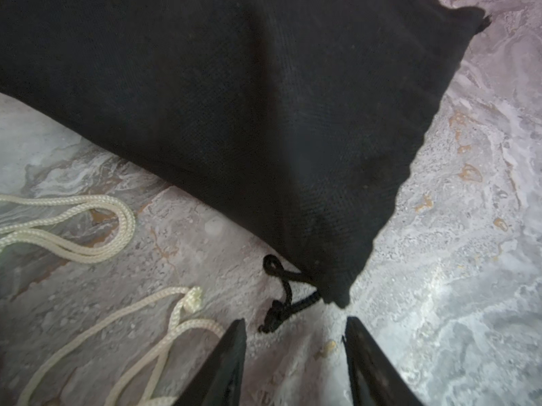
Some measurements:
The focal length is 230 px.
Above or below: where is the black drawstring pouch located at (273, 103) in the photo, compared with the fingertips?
above
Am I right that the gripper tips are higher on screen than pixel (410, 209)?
no
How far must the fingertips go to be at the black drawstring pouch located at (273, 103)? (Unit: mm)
83 millimetres
